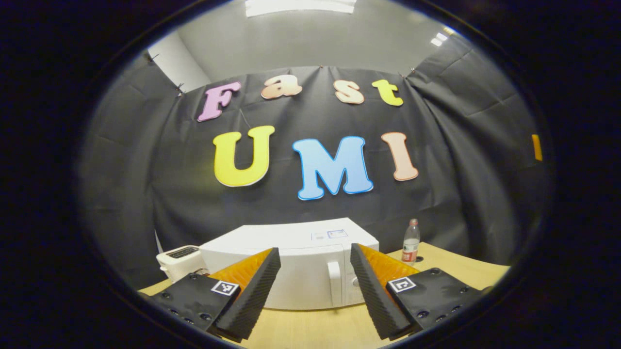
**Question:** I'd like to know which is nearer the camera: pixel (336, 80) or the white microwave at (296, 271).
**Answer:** Of the two, pixel (336, 80) and the white microwave at (296, 271), the one nearest the camera is the white microwave at (296, 271).

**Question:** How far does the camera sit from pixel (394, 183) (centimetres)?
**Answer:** Pixel (394, 183) sits 71.1 cm from the camera.

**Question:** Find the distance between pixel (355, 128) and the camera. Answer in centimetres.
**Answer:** The z-distance from the camera to pixel (355, 128) is 78.3 cm.

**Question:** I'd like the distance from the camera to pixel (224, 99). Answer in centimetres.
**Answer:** From the viewpoint of this photo, pixel (224, 99) is 80.2 cm away.

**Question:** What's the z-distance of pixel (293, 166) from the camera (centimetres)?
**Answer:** Pixel (293, 166) lies at roughly 71.1 cm from the camera.

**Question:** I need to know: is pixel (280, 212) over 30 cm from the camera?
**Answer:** Yes.

